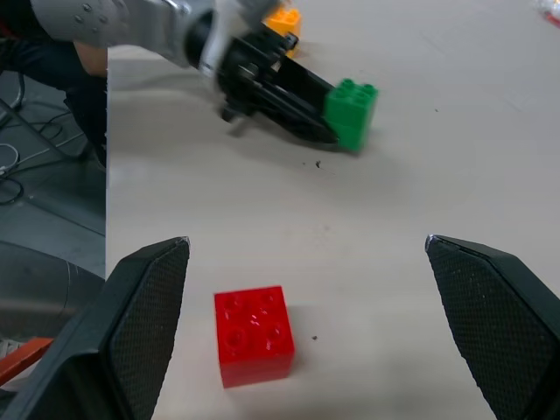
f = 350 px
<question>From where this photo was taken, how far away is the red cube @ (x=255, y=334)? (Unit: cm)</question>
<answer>The depth is 14.0 centimeters.</answer>
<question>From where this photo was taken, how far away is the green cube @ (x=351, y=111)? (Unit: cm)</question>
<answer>The depth is 25.6 centimeters.</answer>
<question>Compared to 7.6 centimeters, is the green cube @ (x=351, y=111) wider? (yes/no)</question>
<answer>no</answer>
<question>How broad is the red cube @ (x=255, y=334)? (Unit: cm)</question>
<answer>That'd be about 3.0 centimeters.</answer>
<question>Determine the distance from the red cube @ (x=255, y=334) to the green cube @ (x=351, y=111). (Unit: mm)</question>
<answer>The distance is about 181 millimeters.</answer>
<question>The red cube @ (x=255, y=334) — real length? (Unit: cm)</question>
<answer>It measures roughly 4.3 centimeters.</answer>
